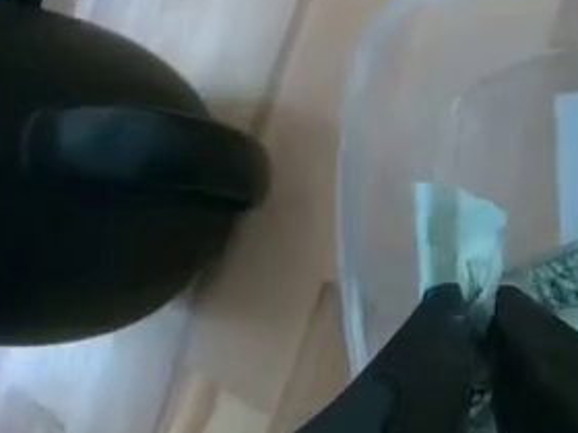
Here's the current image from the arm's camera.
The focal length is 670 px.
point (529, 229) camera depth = 18.9 cm
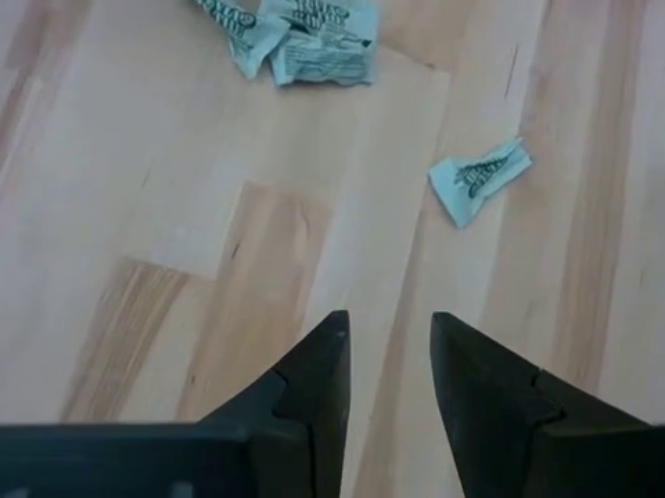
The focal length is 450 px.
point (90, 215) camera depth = 19.7 cm
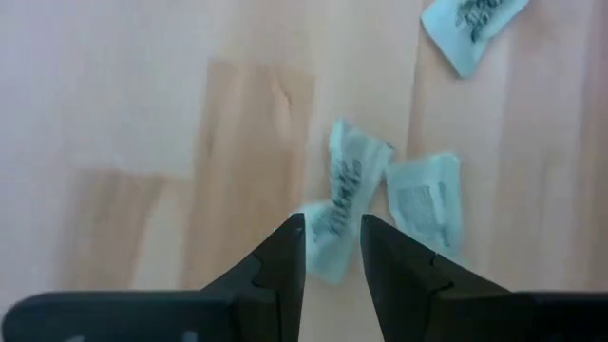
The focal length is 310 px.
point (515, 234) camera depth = 14.4 cm
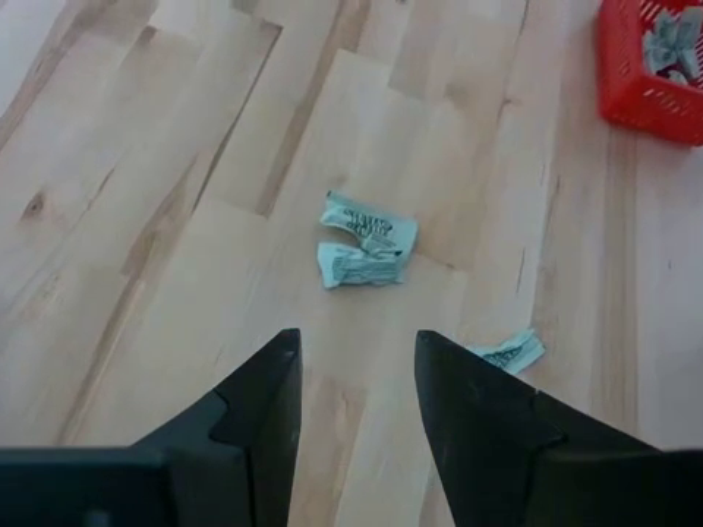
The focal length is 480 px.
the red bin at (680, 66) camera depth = 41.5 cm
